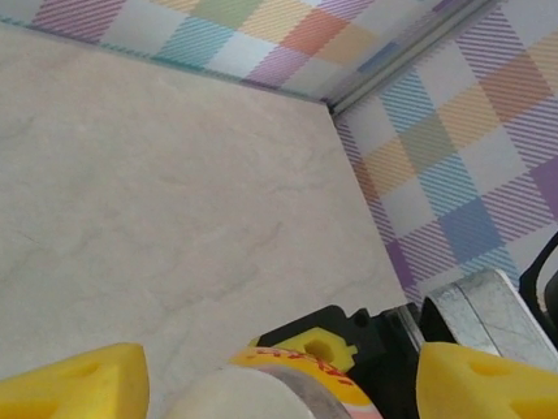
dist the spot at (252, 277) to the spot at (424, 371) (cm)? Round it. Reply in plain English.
That's roughly 56 centimeters.
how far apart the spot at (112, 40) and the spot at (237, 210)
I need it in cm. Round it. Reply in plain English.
Just about 28 centimeters.
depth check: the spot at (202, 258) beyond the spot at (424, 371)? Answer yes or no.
Yes
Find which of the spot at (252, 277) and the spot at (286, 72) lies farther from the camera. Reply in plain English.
The spot at (286, 72) is deeper.
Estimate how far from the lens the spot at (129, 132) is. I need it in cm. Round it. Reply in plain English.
Somewhere near 61 centimeters.
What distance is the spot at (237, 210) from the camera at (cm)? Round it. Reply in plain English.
I'd estimate 68 centimeters.
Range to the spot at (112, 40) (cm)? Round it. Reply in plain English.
I'd estimate 67 centimeters.
